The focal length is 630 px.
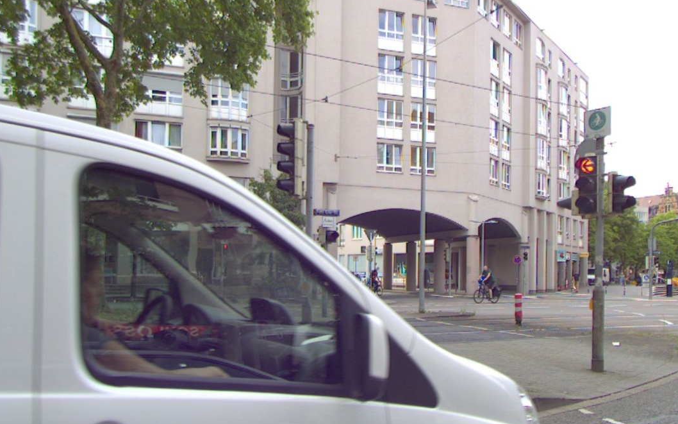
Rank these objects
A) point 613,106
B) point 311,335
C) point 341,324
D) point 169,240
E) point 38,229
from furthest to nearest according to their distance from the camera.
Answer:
point 613,106
point 169,240
point 311,335
point 341,324
point 38,229

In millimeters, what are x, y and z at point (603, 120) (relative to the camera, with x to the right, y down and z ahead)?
(3834, -1259, 9523)

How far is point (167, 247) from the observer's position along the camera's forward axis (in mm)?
3325

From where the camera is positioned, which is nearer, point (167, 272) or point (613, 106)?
point (167, 272)

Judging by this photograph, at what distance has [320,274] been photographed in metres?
2.05

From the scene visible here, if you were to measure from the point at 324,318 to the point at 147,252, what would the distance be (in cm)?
159

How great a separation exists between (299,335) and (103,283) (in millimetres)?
1084

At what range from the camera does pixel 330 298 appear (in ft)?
6.71

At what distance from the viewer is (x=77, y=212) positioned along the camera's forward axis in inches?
62.8

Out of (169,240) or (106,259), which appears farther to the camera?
(169,240)

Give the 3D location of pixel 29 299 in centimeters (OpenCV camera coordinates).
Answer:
(-73, 20, 143)

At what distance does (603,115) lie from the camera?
958 cm

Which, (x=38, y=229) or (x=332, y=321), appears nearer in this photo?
(x=38, y=229)

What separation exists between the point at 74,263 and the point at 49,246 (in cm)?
8

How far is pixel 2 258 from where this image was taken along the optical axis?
144cm

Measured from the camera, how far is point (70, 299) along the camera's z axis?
5.02 feet

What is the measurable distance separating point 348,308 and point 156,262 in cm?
161

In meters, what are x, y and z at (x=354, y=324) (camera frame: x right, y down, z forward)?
(0.04, 0.33, 1.87)

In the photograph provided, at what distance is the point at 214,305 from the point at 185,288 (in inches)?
7.3

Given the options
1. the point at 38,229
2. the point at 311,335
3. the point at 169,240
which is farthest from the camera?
the point at 169,240

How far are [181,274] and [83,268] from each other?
1843 mm

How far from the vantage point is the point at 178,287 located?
3.44 m

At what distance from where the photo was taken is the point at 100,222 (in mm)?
1635
